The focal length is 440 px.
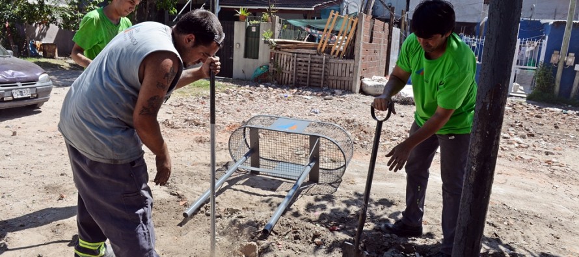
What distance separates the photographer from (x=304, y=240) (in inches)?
144

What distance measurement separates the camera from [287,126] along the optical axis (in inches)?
195

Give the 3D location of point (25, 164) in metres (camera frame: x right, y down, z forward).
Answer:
(-3.14, 0.43, 5.19)

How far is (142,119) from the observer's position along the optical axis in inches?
85.5

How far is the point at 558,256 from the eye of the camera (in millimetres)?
3508

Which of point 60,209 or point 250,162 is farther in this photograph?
point 250,162

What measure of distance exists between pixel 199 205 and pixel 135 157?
1771 millimetres

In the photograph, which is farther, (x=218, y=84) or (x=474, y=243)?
(x=218, y=84)

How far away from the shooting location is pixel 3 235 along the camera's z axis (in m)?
3.48

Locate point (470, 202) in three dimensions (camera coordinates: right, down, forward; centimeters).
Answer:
(91, 37, 220)

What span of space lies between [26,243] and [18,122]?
15.5 feet

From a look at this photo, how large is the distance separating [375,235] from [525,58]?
1614 cm

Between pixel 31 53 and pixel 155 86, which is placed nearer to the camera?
pixel 155 86

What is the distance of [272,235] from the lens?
12.1ft

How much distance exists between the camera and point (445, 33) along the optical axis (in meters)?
2.79

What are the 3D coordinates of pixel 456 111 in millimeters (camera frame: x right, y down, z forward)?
(1196, -121, 3129)

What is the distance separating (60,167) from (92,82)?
11.1 ft

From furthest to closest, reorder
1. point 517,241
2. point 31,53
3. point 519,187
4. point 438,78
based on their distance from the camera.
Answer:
point 31,53, point 519,187, point 517,241, point 438,78

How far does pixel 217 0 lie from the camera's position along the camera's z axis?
16750mm

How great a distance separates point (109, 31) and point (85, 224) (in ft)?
6.07

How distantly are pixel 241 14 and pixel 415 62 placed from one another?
39.1ft

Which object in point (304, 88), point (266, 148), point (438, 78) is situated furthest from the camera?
point (304, 88)

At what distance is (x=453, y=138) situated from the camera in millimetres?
3146
